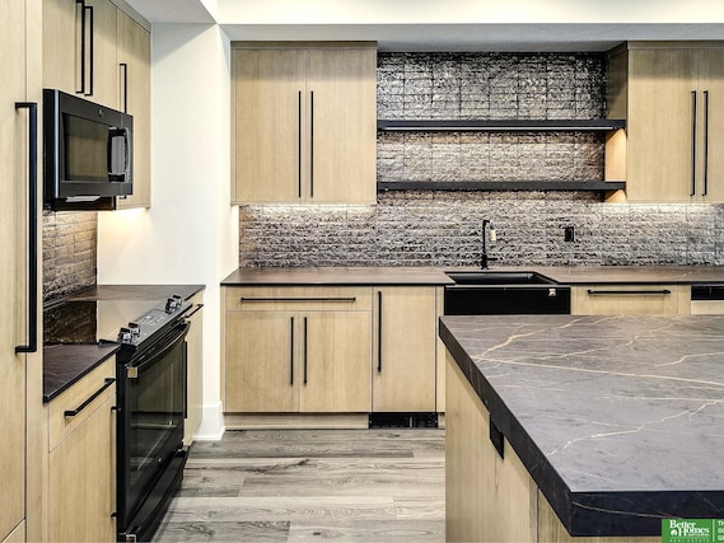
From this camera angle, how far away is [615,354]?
200 cm

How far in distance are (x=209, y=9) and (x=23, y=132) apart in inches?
88.6

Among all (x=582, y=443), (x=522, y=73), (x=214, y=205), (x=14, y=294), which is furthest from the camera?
(x=522, y=73)

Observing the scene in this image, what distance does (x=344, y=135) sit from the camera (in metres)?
4.40

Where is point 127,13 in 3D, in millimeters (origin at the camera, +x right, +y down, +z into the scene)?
(-1108, -1223, 3542)

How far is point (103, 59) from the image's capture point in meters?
3.18

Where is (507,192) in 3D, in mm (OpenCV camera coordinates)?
(935, -509, 4880)

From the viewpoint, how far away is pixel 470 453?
2130 millimetres

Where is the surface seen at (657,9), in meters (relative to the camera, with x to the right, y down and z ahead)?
(1.57, -1.39, 4.04)

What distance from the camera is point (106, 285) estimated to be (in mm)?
4007

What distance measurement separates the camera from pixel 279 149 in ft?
14.4

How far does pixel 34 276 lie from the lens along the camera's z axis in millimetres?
1748

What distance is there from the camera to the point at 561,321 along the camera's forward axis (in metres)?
2.59

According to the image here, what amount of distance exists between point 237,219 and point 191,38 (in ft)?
3.88

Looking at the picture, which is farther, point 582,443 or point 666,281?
point 666,281

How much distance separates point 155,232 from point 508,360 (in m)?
2.60

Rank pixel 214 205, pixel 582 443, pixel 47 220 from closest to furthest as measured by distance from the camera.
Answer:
pixel 582 443 < pixel 47 220 < pixel 214 205

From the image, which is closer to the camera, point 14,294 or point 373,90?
point 14,294

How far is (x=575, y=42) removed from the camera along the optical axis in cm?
448

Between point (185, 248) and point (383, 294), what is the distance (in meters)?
1.11

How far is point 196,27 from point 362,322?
5.94 ft

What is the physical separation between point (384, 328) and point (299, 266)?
89cm

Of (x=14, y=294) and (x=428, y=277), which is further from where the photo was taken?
(x=428, y=277)
